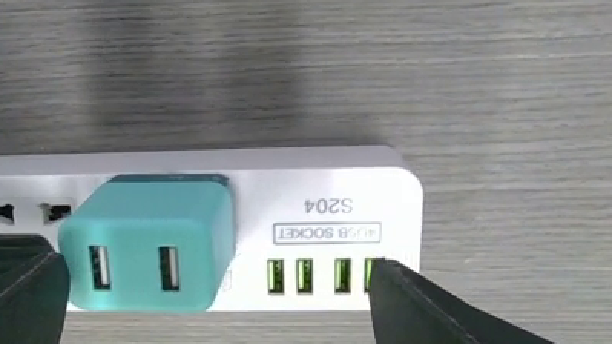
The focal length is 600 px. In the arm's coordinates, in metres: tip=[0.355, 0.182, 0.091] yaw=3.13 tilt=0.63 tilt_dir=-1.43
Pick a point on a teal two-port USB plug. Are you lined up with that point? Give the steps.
Teal two-port USB plug: pixel (148, 248)
Where the gripper would land if it went straight down: (214, 274)
Error right in the image ≈ -0.016 m
Error up in the image ≈ 0.007 m
Image right, in the arm's axes = (cos(yaw), sin(yaw)) = (cos(3.13), sin(3.13)) = (-1.000, 0.012)
Image up, in the arm's axes = (-sin(yaw), cos(yaw)) = (-0.012, -1.000)
Move = error right × image right + error up × image up = -0.016 × (-1.000, 0.012) + 0.007 × (-0.012, -1.000) = (0.016, -0.007) m
New position = tip + move = (0.355, 0.182) + (0.016, -0.007) = (0.371, 0.175) m
Distance to move = √(0.016² + (-0.007)²) = 0.017 m
Lined up (within 0.02 m)? 0.017 < 0.02, so yes
